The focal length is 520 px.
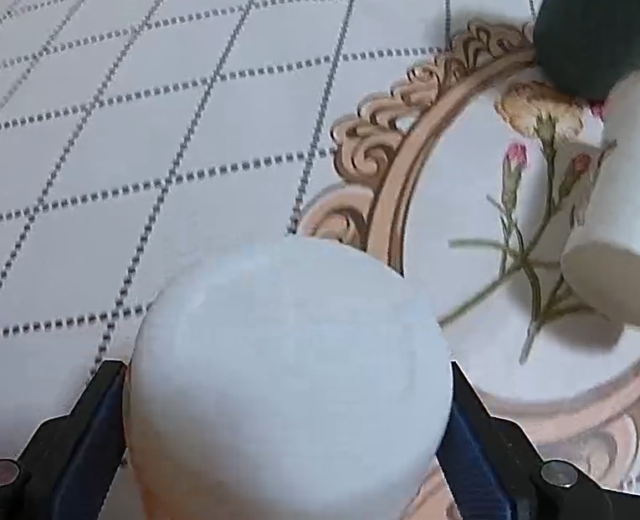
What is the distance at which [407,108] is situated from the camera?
23.9 cm

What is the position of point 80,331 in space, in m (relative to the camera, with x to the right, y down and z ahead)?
(-0.091, 0.028, 0.183)

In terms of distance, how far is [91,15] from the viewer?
0.898 feet

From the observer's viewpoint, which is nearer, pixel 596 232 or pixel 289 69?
pixel 596 232

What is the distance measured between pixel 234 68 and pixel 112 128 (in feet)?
0.229

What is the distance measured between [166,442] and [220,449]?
0.034 feet

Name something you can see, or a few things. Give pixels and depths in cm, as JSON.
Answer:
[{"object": "round table", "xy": [131, 18], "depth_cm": 27.1}]

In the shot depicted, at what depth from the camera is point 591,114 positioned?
0.245 m

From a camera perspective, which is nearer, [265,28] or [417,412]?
[417,412]

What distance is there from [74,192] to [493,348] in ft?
0.618

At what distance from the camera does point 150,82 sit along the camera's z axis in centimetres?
24.4

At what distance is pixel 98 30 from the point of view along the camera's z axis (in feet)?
0.873

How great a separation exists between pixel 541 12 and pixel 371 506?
0.254 meters

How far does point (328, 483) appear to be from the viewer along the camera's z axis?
0.083 m

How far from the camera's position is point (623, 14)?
187 millimetres

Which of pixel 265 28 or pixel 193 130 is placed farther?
pixel 265 28

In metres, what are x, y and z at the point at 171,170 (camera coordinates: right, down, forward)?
(-0.065, -0.040, 0.219)

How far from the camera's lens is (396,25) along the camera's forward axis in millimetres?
270
